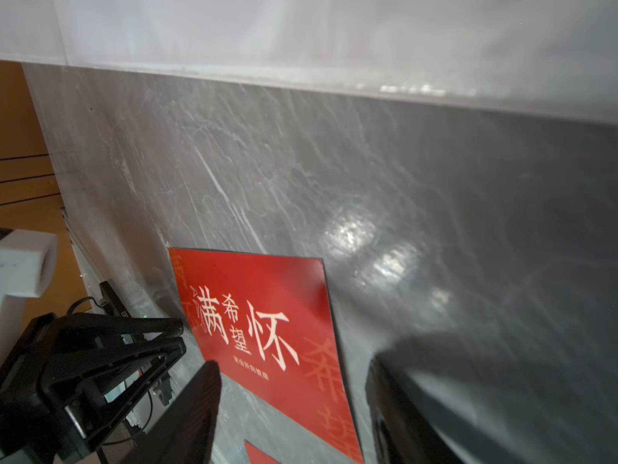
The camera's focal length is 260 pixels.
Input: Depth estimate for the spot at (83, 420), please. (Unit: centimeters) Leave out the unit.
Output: 16.0
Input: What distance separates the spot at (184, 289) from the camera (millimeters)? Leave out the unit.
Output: 193
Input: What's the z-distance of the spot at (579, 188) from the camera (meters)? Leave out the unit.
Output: 0.053
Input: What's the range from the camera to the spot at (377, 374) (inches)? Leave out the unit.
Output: 3.4
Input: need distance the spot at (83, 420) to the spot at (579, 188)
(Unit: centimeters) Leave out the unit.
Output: 25.5
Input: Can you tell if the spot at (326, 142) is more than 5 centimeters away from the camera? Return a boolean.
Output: True
